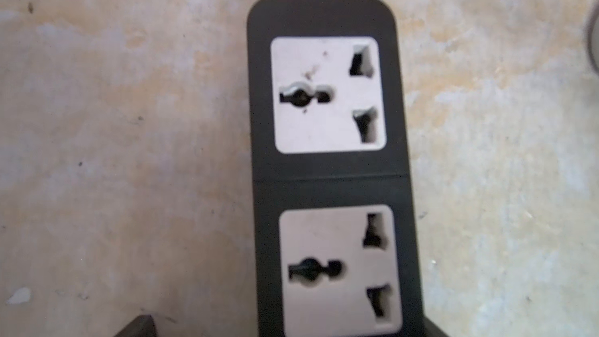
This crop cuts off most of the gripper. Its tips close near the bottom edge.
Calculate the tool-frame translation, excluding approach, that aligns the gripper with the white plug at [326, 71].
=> right by 0.6 inches, up by 3.0 inches
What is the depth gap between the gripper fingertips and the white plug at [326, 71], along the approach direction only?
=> roughly 1.1 inches
